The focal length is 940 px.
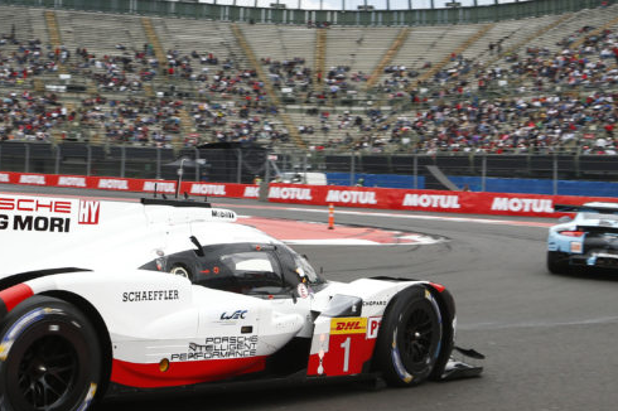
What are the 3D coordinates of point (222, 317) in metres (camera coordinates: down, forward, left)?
(0.65, 5.50, 0.51)

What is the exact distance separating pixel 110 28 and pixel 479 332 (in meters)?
50.9

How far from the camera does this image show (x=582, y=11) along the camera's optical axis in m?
54.0

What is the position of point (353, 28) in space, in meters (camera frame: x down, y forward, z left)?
(-11.53, 61.66, -2.86)

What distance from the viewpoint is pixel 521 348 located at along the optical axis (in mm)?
8431

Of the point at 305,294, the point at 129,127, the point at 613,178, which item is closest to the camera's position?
the point at 305,294

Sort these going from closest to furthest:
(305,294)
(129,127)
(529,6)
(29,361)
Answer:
1. (29,361)
2. (305,294)
3. (129,127)
4. (529,6)

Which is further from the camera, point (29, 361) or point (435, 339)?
point (435, 339)

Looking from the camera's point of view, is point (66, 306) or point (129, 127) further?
point (129, 127)

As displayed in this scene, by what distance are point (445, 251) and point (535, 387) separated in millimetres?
10852

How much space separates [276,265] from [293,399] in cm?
87

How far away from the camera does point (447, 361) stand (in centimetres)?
697

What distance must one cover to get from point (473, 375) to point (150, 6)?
5606 centimetres

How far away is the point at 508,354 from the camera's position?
26.6 feet

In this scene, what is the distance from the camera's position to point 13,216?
16.6 ft

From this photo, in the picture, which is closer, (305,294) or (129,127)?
(305,294)

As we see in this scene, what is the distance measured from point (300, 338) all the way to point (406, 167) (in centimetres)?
2896

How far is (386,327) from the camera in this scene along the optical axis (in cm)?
647

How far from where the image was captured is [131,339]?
5.00 m

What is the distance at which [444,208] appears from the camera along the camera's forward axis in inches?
1230

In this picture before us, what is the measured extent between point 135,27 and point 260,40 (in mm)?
7848

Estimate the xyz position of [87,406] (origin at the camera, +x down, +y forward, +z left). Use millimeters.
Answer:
(1035, 4784, 1136)

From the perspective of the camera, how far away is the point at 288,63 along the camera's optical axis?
2198 inches
